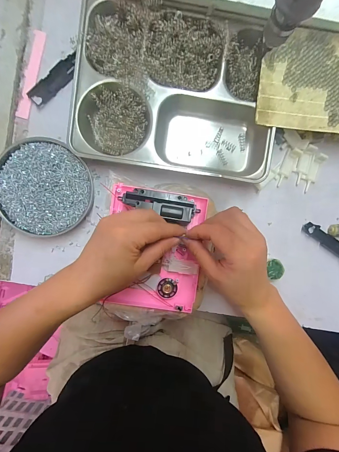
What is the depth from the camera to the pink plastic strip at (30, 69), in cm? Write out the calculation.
Edge pixels: (40, 30), (21, 118)
True size across the view ≈ 13.0 cm
Apparent size = √((40 - 21)² + (118 - 30)²) = 90 px
Focal length ≈ 240 px
Depth = focal length · true size / apparent size = 240 · 13.0 / 90 = 34.7 cm
